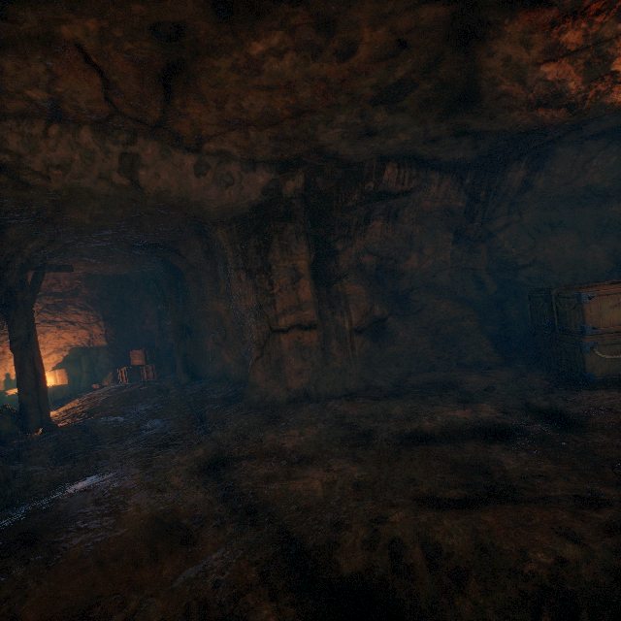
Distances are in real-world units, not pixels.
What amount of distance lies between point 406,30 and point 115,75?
3.56 meters

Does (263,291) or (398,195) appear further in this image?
(398,195)

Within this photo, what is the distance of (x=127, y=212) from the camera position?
20.7 ft

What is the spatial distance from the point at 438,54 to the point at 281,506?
19.5 ft

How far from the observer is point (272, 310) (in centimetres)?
688

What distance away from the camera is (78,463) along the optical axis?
5.26 meters

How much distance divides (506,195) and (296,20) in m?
7.80

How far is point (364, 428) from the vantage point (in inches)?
199

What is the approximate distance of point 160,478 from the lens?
13.6 ft

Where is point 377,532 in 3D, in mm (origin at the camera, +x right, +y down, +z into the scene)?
(574, 1888, 2645)

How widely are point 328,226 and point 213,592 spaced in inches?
278

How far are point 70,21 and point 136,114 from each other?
60.6 inches

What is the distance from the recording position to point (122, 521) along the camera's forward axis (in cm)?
331

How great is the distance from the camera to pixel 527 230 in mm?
9195

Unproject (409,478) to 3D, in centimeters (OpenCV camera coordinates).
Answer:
(112, 189, 349)

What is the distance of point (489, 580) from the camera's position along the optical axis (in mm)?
2105

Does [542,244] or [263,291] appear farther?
[542,244]

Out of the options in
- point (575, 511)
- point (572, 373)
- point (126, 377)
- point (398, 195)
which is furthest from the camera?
point (126, 377)

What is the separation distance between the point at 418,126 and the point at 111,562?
292 inches

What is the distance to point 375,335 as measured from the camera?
8.65m

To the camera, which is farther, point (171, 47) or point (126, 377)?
point (126, 377)

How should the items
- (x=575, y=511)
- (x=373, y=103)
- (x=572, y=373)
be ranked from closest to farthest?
1. (x=575, y=511)
2. (x=373, y=103)
3. (x=572, y=373)

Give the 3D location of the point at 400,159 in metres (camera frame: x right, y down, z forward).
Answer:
(2.04, -3.42, 7.04)
